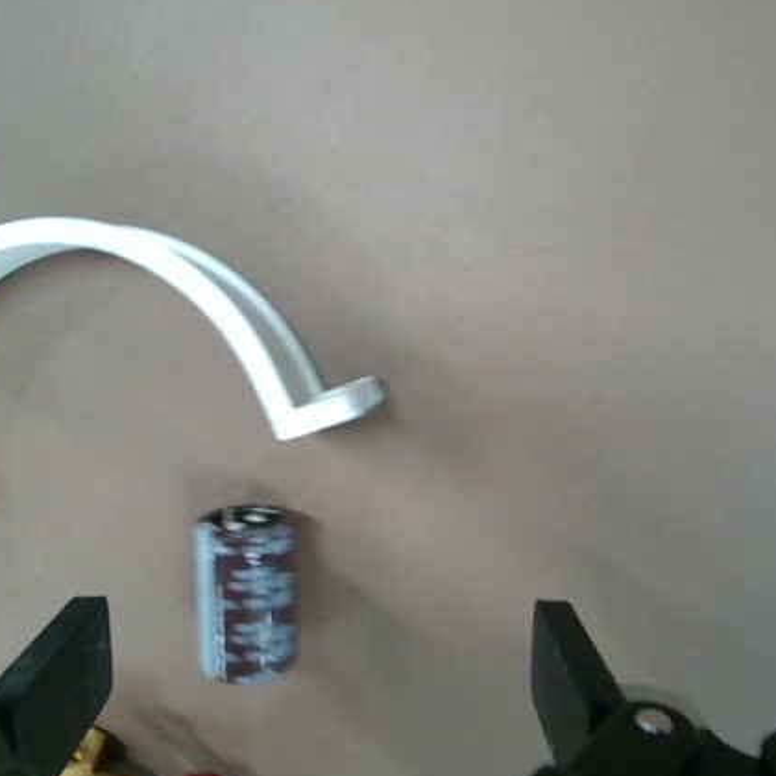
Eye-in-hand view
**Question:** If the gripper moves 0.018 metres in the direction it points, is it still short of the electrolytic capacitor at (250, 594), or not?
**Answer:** yes

